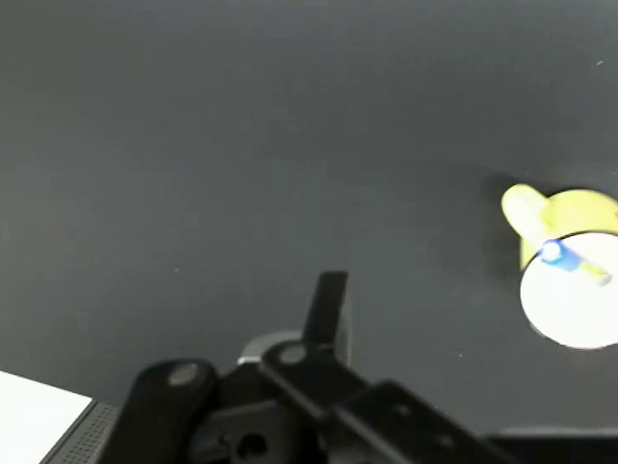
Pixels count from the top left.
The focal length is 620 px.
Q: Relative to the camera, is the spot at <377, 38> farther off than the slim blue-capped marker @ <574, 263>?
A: Yes.
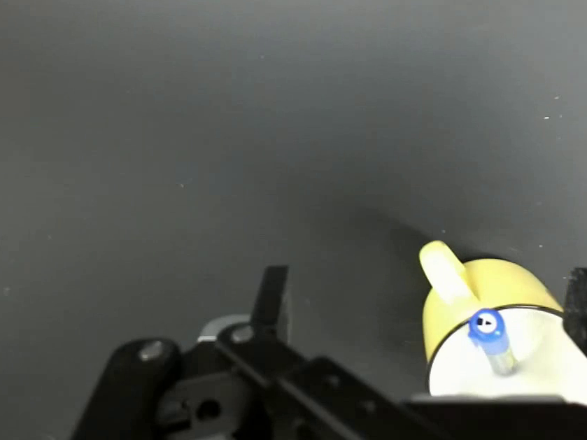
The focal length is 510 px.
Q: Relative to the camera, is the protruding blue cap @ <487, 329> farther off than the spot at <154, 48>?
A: No.
